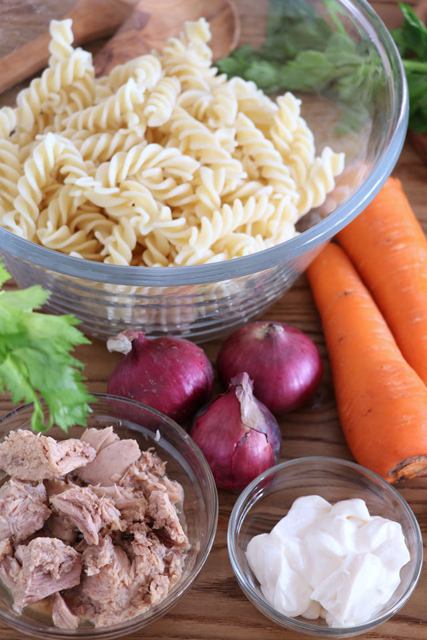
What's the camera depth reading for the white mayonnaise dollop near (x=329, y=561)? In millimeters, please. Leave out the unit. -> 474
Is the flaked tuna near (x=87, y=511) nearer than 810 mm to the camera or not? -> yes
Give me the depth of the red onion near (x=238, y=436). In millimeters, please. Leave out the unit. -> 510
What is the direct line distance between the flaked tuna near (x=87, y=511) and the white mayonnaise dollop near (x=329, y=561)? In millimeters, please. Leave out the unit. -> 112
